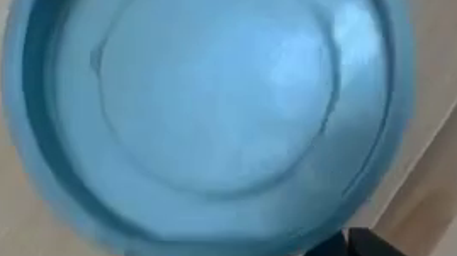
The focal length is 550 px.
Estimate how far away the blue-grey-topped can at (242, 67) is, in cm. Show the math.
Real span ~ 6.5 cm
Opposite edges: (4, 67), (411, 67)
Span in the image = 411 - 4 = 407 px
Depth = focal length * real span / span in the image = 550 * 6.5 / 407 = 8.8 cm
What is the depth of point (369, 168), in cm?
8.4
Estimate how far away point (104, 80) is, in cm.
8.8
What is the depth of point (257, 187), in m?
0.086
